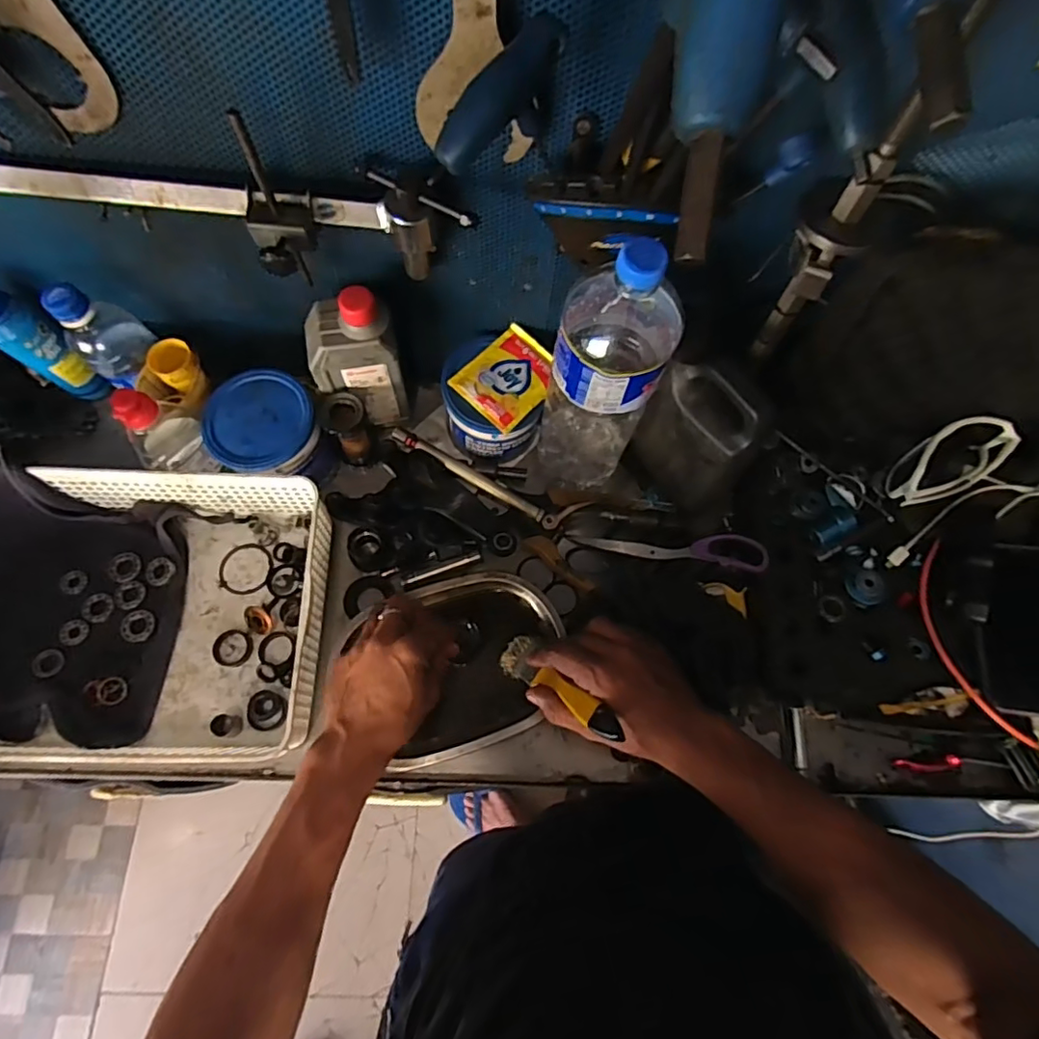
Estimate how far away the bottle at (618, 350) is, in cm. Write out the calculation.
Edge pixels: (661, 242), (540, 487)
Real span across the line of sight ≈ 23.8 cm
Apparent span = √((661 − 540)² + (487 − 242)²) = 273 px
Focal length ≈ 580 px
Distance from the camera = focal length × real span ÷ apparent span = 580 × 23.8 ÷ 273 = 50.6 cm
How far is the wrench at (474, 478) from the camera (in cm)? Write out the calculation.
Edge pixels: (391, 431), (555, 524)
Real span across the line of sight ≈ 19.9 cm
Apparent span = √((555 − 391)² + (524 − 431)²) = 189 px
Distance from the camera = focal length × real span ÷ apparent span = 580 × 19.9 ÷ 189 = 61.1 cm
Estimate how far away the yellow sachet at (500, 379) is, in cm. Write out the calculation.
Edge pixels: (474, 410), (544, 347)
Real span across the line of sight ≈ 9.2 cm
Apparent span = √((544 − 474)² + (410 − 347)²) = 94 px
Distance from the camera = focal length × real span ÷ apparent span = 580 × 9.2 ÷ 94 = 56.8 cm
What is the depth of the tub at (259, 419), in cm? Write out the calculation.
Edge pixels: (201, 431), (323, 431)
Real span across the line of sight ≈ 12.1 cm
Apparent span = 323 − 201 = 122 px
Distance from the camera = focal length × real span ÷ apparent span = 580 × 12.1 ÷ 122 = 57.5 cm
